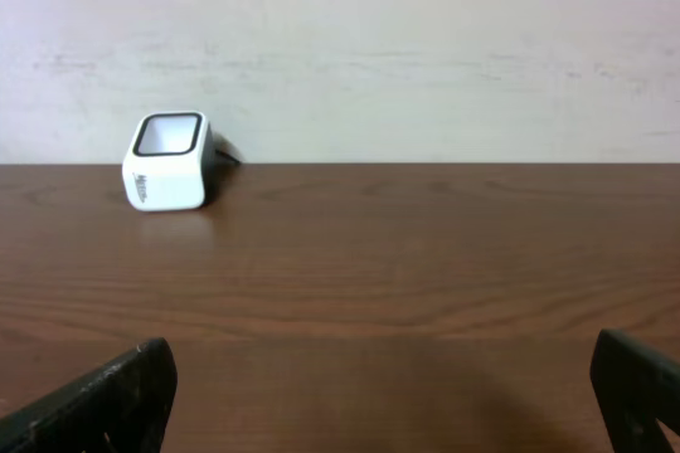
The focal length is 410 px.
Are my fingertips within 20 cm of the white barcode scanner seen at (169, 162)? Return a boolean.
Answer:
False
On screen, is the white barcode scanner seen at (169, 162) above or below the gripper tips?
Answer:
Above
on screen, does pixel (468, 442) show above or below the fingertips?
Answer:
Below
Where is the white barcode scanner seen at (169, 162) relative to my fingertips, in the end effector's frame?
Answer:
Left by 23.7 cm, down by 5.6 cm, forward by 37.4 cm
